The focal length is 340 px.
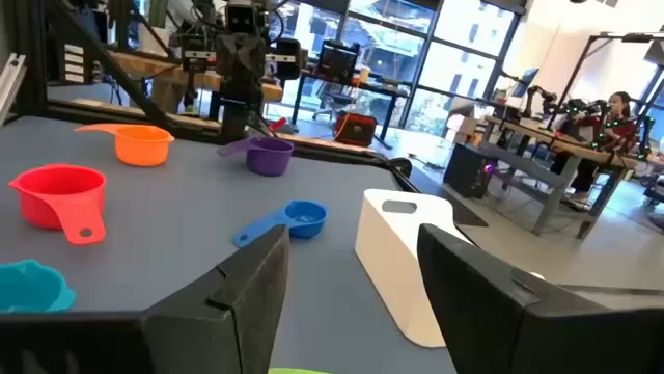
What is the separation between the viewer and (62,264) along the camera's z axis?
0.972 feet

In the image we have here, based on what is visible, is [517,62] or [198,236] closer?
[198,236]

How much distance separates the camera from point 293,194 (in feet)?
1.817

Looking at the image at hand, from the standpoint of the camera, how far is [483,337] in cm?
7.4

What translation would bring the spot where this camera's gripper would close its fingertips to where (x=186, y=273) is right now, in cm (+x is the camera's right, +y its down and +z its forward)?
(-14.4, 6.4, 21.5)

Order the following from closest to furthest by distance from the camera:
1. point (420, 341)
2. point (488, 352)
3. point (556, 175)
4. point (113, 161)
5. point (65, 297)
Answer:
point (488, 352) → point (65, 297) → point (420, 341) → point (113, 161) → point (556, 175)

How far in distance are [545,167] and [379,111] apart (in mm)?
1959

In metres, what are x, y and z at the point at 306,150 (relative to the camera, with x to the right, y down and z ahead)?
(-0.044, -0.084, 0.766)

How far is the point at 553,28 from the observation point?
4.432 meters

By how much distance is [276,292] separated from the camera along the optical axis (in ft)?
0.281

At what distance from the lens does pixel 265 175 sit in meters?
0.602

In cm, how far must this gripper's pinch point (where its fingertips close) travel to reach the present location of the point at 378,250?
26.7

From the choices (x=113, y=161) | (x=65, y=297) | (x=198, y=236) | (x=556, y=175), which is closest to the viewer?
(x=65, y=297)

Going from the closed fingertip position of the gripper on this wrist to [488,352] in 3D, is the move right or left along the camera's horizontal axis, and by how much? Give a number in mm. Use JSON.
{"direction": "right", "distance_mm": 24}

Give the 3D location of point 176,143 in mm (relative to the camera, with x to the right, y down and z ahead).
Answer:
(-291, -85, 661)

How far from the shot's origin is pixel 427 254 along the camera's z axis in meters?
0.100

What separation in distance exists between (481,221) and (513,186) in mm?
1325

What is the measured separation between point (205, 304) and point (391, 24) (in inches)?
190.03

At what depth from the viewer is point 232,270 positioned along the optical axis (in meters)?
0.075

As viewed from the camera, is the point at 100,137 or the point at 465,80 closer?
the point at 100,137

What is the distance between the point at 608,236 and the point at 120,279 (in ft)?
13.075

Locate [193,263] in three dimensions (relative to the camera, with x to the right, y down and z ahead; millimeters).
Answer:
(-133, 76, 340)

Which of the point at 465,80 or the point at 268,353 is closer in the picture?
the point at 268,353

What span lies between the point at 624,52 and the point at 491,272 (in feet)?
18.106

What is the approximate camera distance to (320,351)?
28.9 centimetres

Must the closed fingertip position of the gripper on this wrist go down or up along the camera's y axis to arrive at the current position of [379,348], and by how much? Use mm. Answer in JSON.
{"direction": "down", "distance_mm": 128}

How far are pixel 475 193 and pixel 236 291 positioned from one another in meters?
3.628
